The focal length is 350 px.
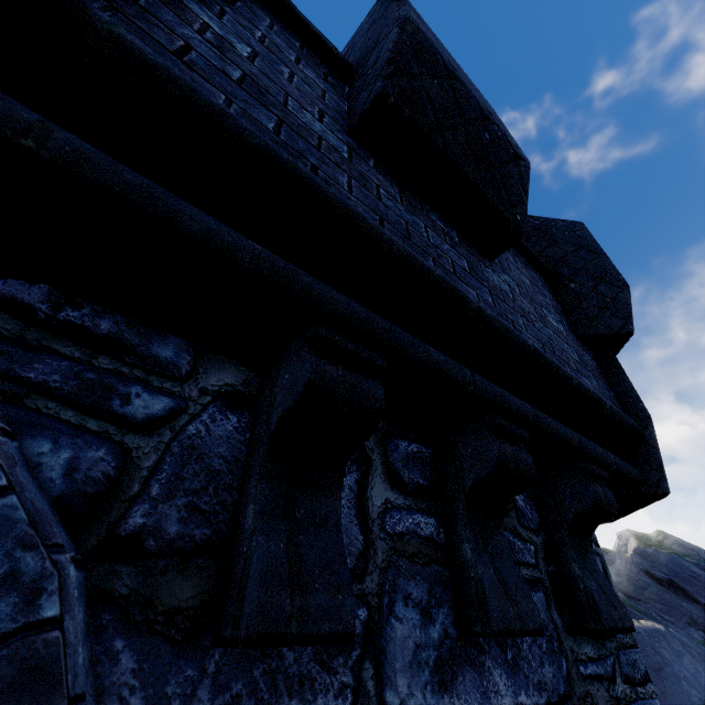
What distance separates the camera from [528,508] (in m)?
2.20

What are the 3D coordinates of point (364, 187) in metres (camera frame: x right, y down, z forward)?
(0.06, -0.79, 1.69)

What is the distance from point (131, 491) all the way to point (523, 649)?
70.4 inches

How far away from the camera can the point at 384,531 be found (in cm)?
140

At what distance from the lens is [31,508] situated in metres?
0.75

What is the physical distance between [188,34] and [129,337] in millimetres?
1150

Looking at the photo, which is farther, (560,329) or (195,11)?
(560,329)

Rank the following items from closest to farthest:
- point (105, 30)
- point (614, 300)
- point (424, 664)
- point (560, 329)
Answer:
point (105, 30)
point (424, 664)
point (560, 329)
point (614, 300)

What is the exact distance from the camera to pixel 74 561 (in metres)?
0.77

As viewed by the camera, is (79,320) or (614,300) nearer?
(79,320)

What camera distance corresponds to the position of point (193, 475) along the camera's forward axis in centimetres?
105

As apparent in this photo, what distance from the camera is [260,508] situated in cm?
100

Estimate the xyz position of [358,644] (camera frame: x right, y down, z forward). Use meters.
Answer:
(0.02, 0.93, 1.12)

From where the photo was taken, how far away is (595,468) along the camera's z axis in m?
2.20

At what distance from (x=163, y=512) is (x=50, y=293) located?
0.72 metres

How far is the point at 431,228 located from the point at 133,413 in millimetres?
1752

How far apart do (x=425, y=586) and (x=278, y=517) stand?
2.56 ft

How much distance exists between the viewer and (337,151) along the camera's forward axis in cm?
170

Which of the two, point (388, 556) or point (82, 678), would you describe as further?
point (388, 556)

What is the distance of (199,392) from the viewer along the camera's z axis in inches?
46.7

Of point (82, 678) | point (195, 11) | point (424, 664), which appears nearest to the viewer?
point (82, 678)

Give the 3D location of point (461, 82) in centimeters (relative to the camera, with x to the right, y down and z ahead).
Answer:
(68, -170, 221)

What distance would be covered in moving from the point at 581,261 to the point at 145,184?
427 centimetres
